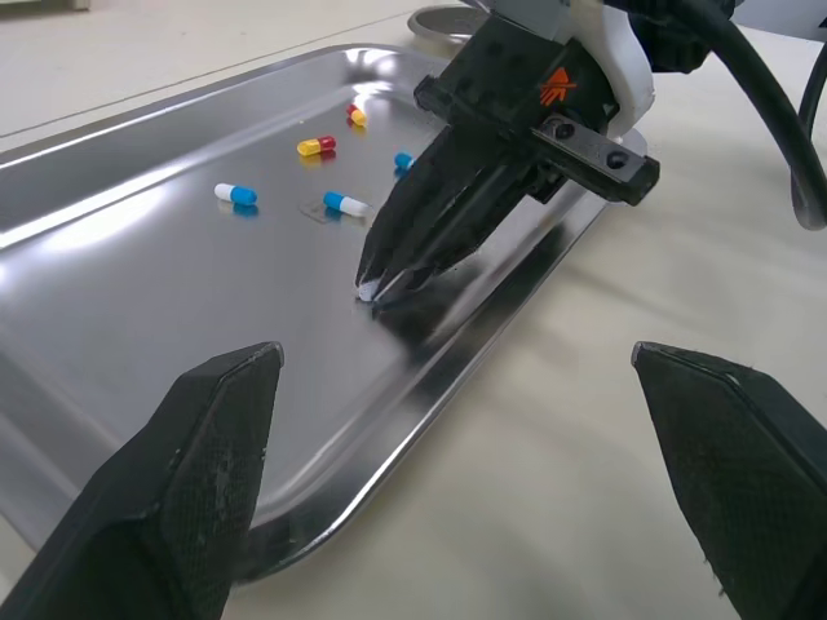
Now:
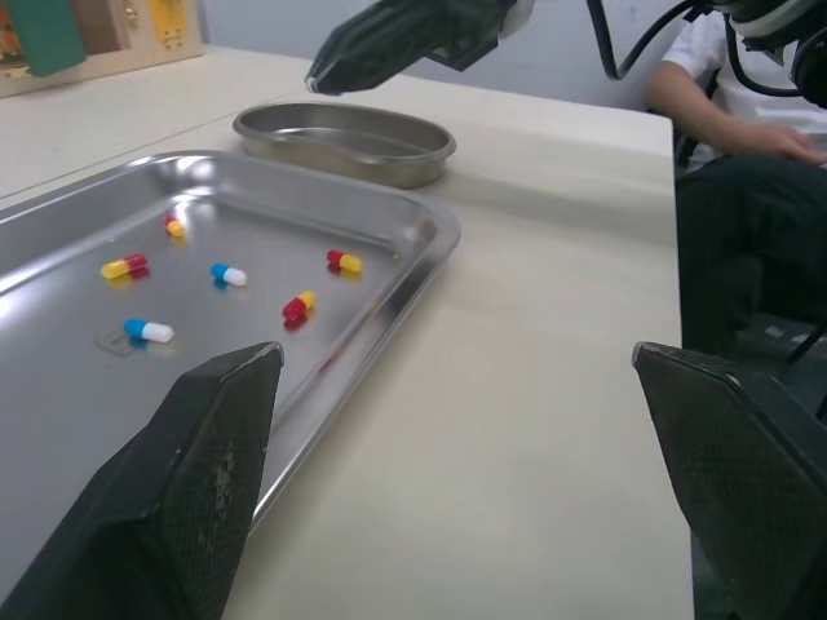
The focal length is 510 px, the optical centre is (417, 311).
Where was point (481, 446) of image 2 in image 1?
hidden
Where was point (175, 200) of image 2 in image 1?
[356, 91]
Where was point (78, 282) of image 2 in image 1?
[276, 155]
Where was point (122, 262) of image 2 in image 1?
[316, 142]
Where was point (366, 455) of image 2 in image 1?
[544, 344]
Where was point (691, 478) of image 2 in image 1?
on the gripper
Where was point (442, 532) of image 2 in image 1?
[617, 422]
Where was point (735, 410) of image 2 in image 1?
on the gripper
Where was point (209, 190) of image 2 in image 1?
[388, 85]
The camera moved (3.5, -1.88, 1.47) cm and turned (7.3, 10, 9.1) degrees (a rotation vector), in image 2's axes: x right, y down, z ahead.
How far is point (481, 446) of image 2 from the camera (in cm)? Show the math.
In image 1: hidden, so can't triangulate
Estimated depth ≈ 18.3 cm
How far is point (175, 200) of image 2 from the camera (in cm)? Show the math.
In image 1: (356, 91)
Lens distortion: small
Corrected for the turn = (356, 91) rotated by (-7.3, -10, -9.1) degrees = (239, 176)
Disparity in x = 239 - 175 = 64 px
Pixels from centre = 239 - 417 = -178 px
Depth = (focal length × move right - pixels from centre × move ahead) / disparity = (510 × 3.5 - (-178) × 1.47) / 64 = (1785 - (-261.66)) / 64 = 2046.66 / 64 = 32.0 cm
